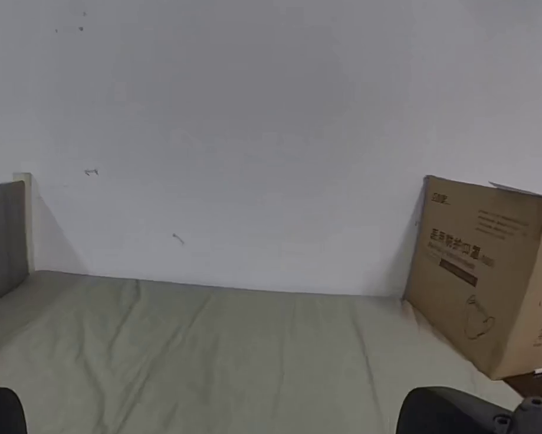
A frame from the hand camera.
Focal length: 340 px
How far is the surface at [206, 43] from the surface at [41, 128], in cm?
68.0 centimetres
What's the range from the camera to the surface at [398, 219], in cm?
127.4 centimetres
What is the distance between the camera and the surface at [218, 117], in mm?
1108 millimetres
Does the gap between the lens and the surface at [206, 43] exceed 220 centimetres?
no
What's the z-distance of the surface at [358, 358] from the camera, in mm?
819 millimetres
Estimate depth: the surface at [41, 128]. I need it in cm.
100.9 centimetres
